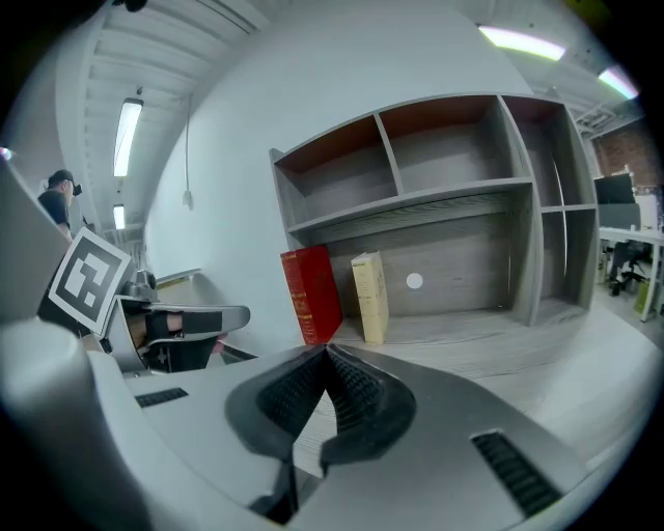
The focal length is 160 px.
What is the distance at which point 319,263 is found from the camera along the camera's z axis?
43.5 cm

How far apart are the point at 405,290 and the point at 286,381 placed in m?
0.458

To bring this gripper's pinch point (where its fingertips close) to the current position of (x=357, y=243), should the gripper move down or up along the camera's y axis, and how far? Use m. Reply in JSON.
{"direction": "up", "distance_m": 0.121}

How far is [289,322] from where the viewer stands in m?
0.656

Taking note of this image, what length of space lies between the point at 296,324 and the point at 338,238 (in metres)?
0.414

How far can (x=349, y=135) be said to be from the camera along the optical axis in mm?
324

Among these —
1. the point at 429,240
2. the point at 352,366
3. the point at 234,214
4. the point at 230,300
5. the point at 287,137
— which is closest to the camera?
the point at 352,366

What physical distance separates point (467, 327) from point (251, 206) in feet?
2.817

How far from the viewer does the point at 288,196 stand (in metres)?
0.433

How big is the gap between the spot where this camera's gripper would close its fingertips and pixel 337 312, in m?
0.402

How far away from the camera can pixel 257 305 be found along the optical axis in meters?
0.723

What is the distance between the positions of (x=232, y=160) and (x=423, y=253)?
911 mm

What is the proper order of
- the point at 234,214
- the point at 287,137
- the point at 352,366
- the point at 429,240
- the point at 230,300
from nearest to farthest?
the point at 352,366
the point at 429,240
the point at 287,137
the point at 234,214
the point at 230,300

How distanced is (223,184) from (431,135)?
0.906 meters

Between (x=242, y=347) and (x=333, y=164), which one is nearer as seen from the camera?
(x=333, y=164)

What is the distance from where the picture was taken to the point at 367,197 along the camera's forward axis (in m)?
0.429

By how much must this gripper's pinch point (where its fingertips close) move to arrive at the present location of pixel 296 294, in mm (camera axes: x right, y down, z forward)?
(-79, 16, 260)

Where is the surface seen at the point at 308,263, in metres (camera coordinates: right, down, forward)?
(-0.059, -0.003, 0.389)

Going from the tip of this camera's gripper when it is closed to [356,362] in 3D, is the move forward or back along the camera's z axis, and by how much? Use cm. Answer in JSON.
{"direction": "back", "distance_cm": 2.8}

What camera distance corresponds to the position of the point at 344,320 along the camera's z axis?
517 mm

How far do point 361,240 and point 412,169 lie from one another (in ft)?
0.822

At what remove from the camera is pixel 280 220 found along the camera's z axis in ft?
1.840

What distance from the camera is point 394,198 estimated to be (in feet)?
0.949

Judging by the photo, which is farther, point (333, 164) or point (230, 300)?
point (230, 300)

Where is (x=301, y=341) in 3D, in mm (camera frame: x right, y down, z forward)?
(-94, 235, 448)

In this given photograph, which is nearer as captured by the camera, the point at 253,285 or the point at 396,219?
the point at 396,219

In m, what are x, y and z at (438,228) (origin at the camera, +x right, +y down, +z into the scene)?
(0.291, -0.100, 0.376)
